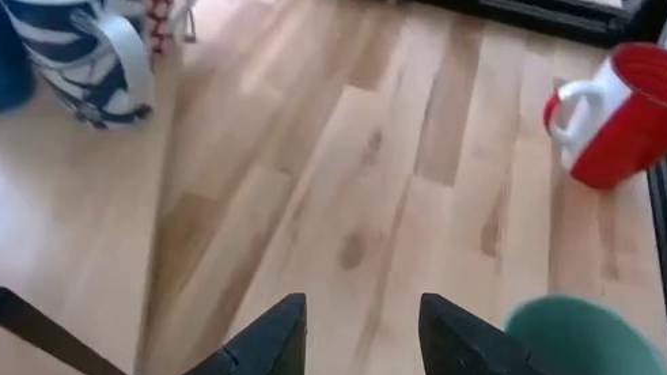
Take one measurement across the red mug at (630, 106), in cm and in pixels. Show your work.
Real size ≈ 9.5 cm
Opposite edges: (601, 64), (665, 157)
Apparent size = √((665 − 601)² + (157 − 64)²) = 113 px
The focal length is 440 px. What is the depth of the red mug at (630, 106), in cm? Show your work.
Depth = focal length × real size / apparent size = 440 × 9.5 / 113 = 37.0 cm
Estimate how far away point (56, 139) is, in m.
0.33
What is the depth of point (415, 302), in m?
0.33
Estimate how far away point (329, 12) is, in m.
0.55
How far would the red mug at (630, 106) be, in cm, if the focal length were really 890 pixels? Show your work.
Depth = focal length × real size / apparent size = 890 × 9.5 / 113 = 74.8 cm
